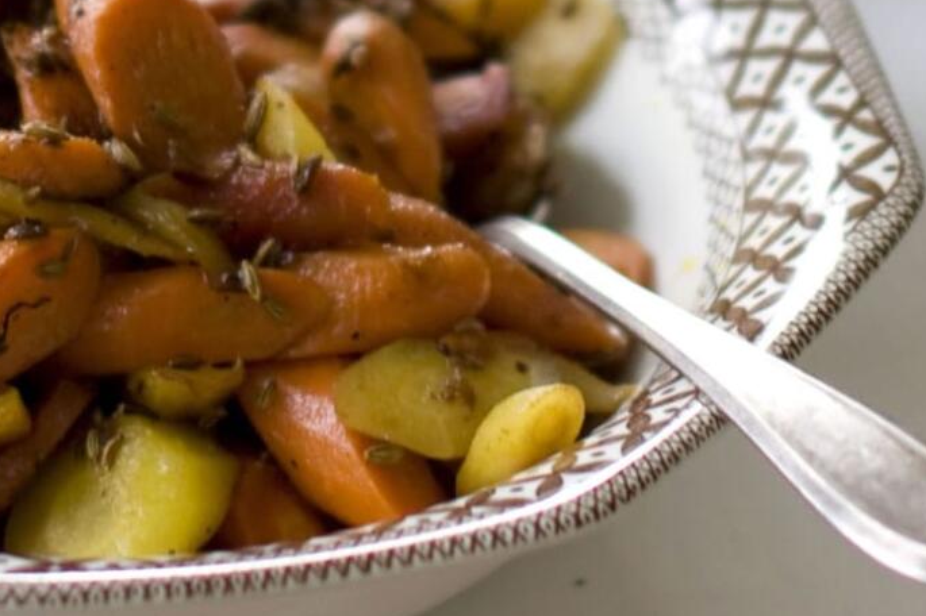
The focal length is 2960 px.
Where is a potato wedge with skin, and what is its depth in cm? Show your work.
Pixel: (127, 496)
Edge pixels: (6, 528), (238, 464)
Apparent span = √((238 - 6)² + (528 - 464)²) = 241 px
Real span ≈ 4.4 cm
Distance = focal length × real span / apparent span = 2960 × 4.4 / 241 = 54.0 cm
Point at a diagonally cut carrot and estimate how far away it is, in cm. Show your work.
Pixel: (330, 446)
Edge pixels: (248, 372), (407, 514)
Apparent span = √((407 - 248)² + (514 - 372)²) = 213 px
Real span ≈ 4.0 cm
Distance = focal length × real span / apparent span = 2960 × 4.0 / 213 = 55.6 cm
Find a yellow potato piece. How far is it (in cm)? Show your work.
Pixel: (453, 387)
Edge pixels: (334, 403), (626, 387)
Apparent span = √((626 - 334)² + (403 - 387)²) = 292 px
Real span ≈ 5.5 cm
Distance = focal length × real span / apparent span = 2960 × 5.5 / 292 = 55.8 cm
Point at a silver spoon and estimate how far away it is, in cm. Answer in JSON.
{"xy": [810, 432], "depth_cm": 50.4}
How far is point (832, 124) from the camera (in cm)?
59.1
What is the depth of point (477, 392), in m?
0.563
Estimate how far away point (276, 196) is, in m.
0.572
